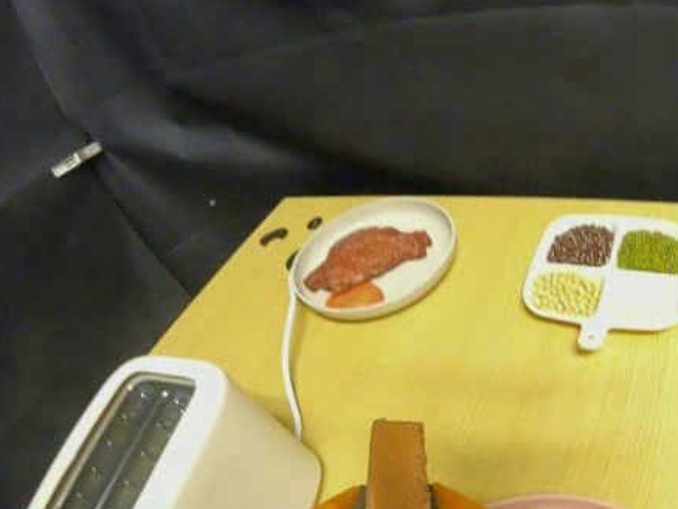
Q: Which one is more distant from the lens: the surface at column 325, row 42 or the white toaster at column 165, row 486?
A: The surface at column 325, row 42.
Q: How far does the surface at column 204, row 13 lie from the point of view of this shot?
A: 0.71 meters.
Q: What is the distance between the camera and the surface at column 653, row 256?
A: 0.45 meters.
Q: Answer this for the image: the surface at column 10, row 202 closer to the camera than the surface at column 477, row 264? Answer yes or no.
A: No.
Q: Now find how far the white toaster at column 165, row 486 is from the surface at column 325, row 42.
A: 0.64 meters.
